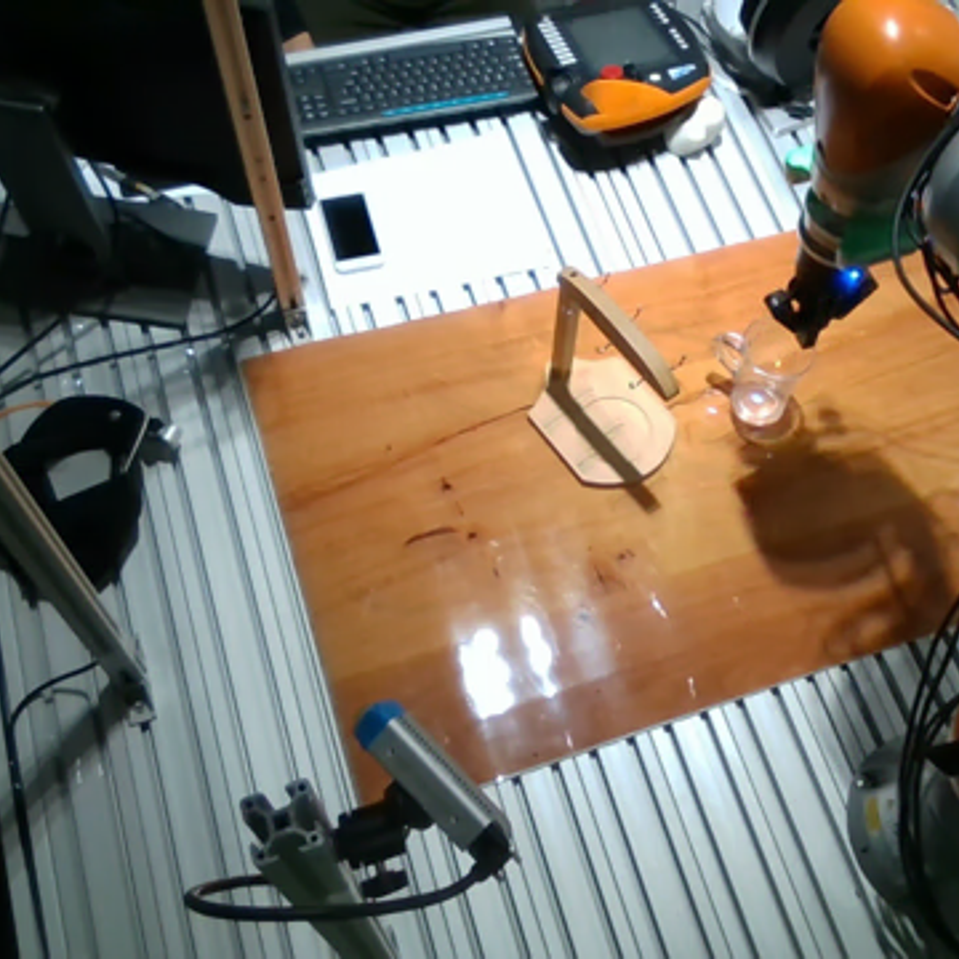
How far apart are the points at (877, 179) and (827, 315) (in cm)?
25.5
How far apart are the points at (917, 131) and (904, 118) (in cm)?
2.1
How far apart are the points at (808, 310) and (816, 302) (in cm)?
2.9
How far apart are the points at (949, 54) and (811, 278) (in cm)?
29.6
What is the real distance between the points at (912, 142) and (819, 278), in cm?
22.0
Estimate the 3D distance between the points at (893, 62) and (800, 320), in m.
0.381
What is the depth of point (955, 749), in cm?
99.1
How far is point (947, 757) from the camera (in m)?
1.001
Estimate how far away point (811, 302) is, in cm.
127.4
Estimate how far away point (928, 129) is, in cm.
100.8
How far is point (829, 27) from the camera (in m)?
1.005
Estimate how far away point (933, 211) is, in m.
0.915
